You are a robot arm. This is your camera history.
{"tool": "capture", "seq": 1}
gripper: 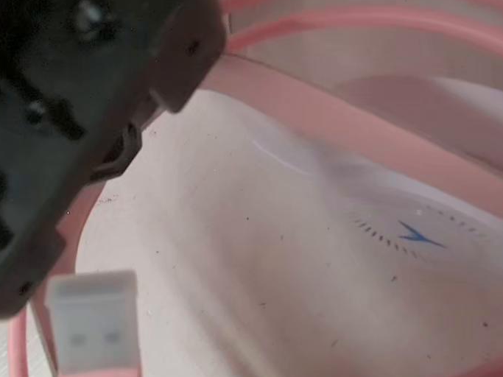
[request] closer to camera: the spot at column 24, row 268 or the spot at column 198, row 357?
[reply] The spot at column 24, row 268.
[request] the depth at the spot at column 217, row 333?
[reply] 24.9 cm.
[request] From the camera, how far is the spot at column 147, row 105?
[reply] 7.9 cm.
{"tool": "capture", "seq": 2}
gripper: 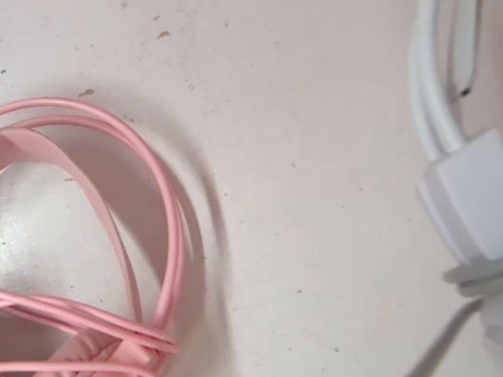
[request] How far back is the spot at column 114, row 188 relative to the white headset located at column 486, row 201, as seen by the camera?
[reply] 14.2 cm.
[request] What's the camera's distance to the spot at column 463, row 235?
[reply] 17.8 cm.
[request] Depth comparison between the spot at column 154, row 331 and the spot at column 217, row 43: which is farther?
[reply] The spot at column 217, row 43.
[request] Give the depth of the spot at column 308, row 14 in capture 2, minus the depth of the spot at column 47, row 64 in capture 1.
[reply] 26.5 cm.
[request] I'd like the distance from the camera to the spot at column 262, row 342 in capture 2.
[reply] 31.4 cm.
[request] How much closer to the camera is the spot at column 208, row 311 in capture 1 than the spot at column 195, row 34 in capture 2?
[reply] 7.9 cm.
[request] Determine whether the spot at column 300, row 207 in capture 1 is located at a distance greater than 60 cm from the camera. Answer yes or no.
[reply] No.
